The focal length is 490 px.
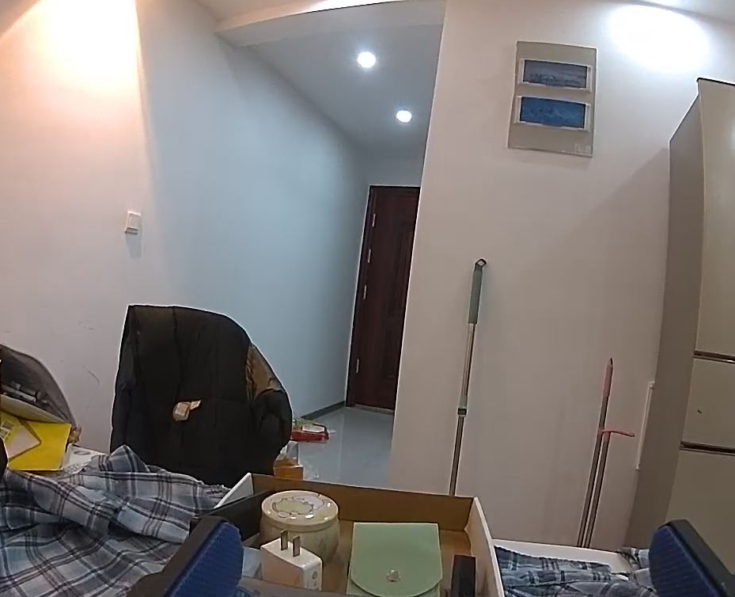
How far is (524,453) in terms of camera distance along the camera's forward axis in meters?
1.635

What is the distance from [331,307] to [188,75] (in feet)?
8.207

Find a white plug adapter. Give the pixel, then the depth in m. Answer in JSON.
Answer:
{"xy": [290, 563], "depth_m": 0.301}

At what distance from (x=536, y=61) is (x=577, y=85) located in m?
0.199

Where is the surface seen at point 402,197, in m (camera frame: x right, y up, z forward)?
(0.321, 0.995, 4.716)

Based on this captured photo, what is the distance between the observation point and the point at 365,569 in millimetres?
324

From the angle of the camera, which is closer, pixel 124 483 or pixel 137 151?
pixel 124 483

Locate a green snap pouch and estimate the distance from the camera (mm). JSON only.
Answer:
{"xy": [395, 561], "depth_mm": 330}

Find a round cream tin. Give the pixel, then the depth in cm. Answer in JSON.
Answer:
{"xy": [300, 518], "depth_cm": 37.5}

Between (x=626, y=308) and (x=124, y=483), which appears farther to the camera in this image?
(x=626, y=308)

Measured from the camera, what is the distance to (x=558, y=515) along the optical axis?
5.139 feet

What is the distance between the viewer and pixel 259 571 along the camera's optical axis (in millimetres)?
330

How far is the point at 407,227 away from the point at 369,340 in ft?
3.765

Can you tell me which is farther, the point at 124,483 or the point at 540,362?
the point at 540,362

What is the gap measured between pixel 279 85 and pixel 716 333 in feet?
9.814

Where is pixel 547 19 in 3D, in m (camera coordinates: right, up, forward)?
(0.700, 1.239, 1.748)

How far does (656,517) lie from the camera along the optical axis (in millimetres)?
1127

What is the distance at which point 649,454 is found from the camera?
1.355 m

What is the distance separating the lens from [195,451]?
146.6 cm

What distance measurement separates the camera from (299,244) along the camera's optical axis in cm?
367.1
